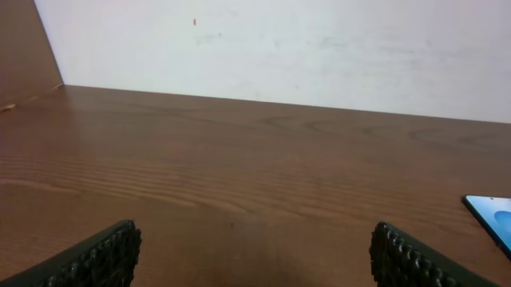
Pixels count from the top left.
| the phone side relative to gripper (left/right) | right |
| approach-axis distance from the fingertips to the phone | 20 centimetres |
